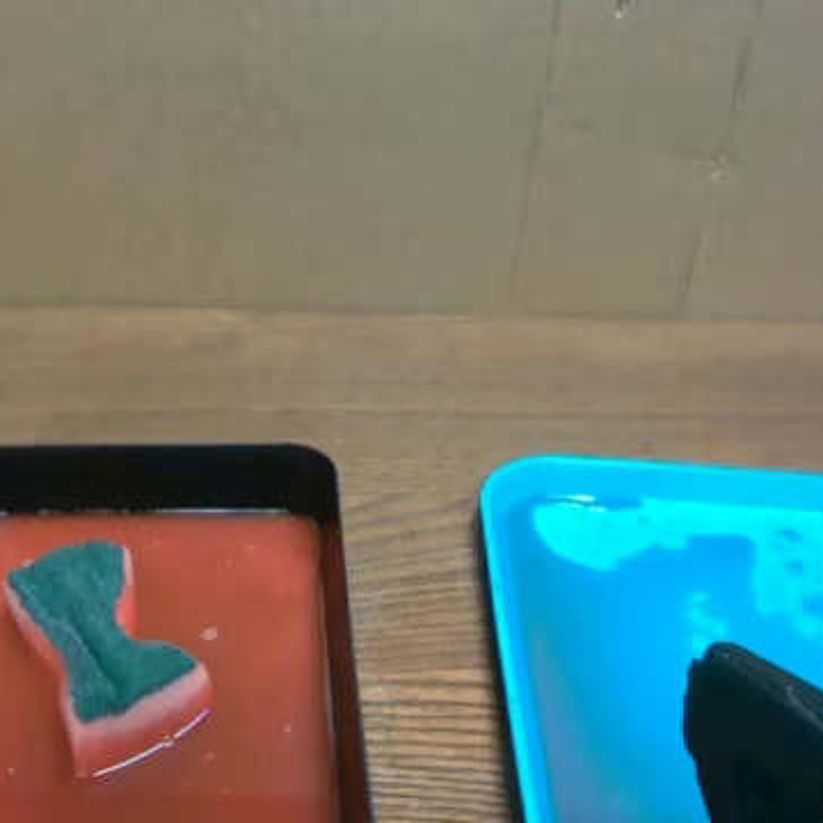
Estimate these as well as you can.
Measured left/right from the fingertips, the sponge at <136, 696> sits 6.5 centimetres to the left.
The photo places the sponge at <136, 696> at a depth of 25.3 centimetres.
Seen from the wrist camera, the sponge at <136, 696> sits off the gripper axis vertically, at 12.6 centimetres down.
